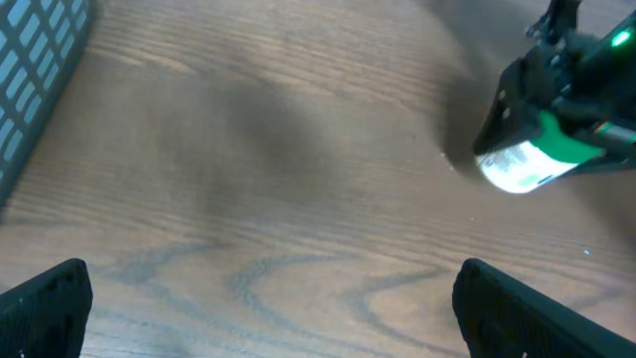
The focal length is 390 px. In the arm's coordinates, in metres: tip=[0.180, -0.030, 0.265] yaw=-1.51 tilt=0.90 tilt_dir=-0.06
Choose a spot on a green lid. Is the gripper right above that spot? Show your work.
Green lid: pixel (562, 147)
Going straight down, the gripper lands at: (219, 312)
Offset right in the picture ~ 0.242 m
Offset up in the picture ~ 0.112 m
Picture right, in the arm's axes = (cos(yaw), sin(yaw)) = (cos(-1.51), sin(-1.51)) = (0.061, -0.998)
Picture up, in the arm's axes = (-sin(yaw), cos(yaw)) = (0.998, 0.061)
Move = offset right * picture right + offset up * picture up = 0.242 * (0.061, -0.998) + 0.112 * (0.998, 0.061) = (0.127, -0.235) m
Goal = tip + move = (0.180, -0.030) + (0.127, -0.235) = (0.307, -0.265) m
Length of the move = sqrt(0.127**2 + (-0.235)**2) = 0.267 m
Lined up (within 0.02 m)? 0.267 >= 0.02, so no
